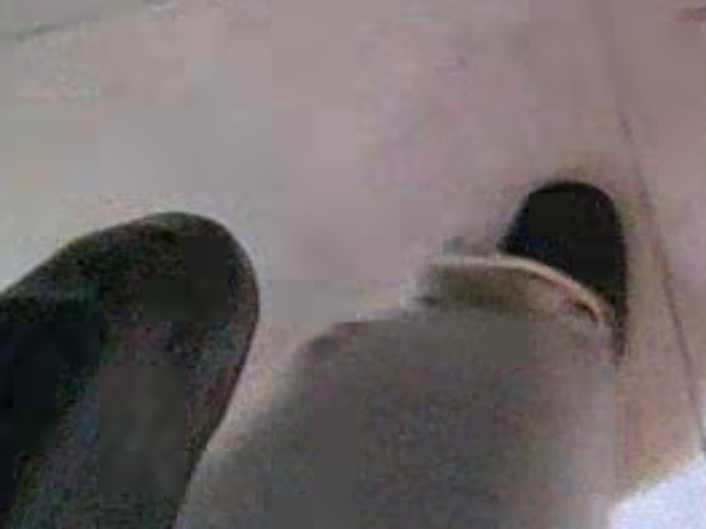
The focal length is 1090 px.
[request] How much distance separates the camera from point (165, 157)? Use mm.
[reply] about 676 mm
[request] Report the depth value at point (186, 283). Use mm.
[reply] about 85 mm
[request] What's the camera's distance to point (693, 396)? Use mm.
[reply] about 606 mm
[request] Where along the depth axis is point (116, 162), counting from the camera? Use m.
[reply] about 0.685 m
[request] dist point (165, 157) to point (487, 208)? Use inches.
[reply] about 7.8 in
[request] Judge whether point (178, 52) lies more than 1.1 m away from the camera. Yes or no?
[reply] no
